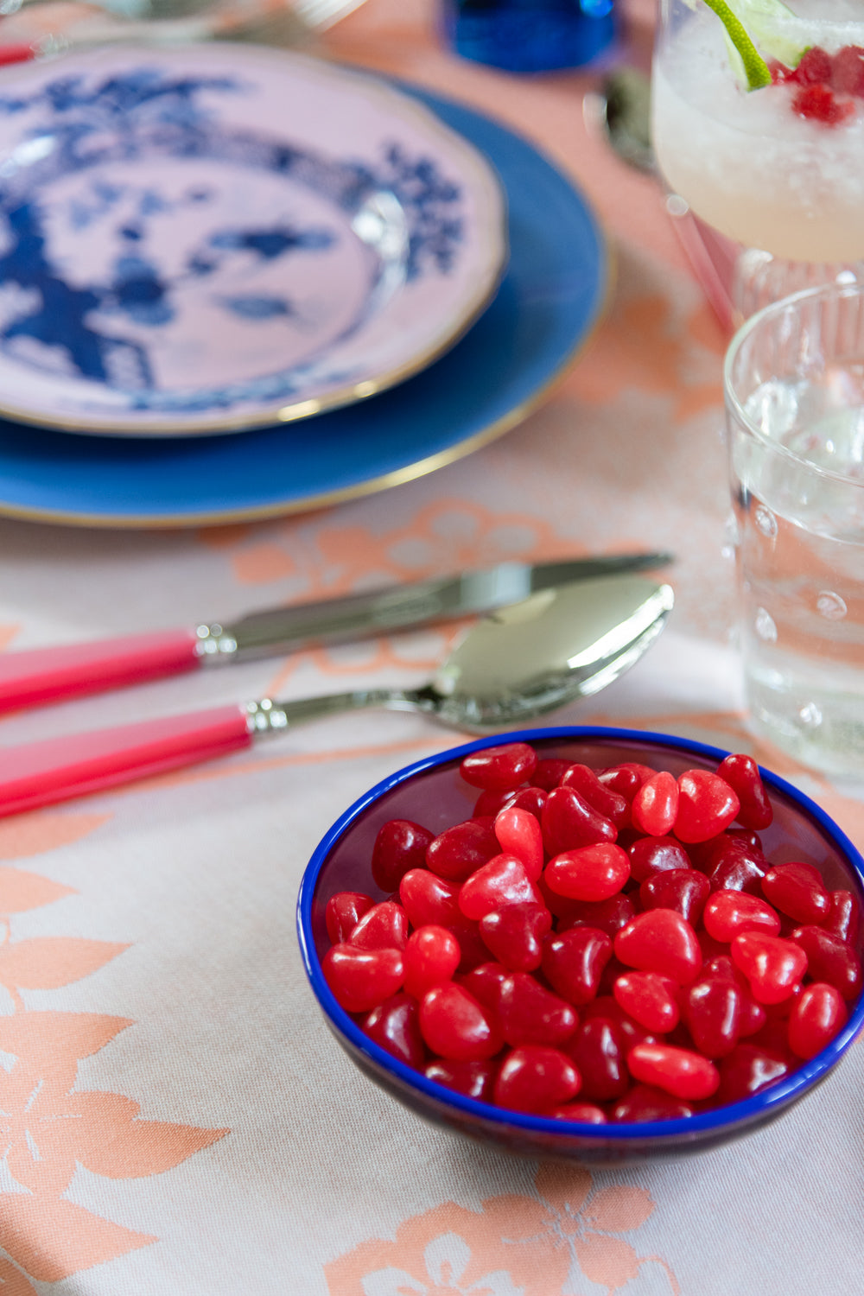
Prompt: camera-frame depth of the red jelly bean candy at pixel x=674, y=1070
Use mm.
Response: 351 millimetres.

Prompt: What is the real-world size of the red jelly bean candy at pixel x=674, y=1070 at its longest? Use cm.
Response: 1.8 centimetres.

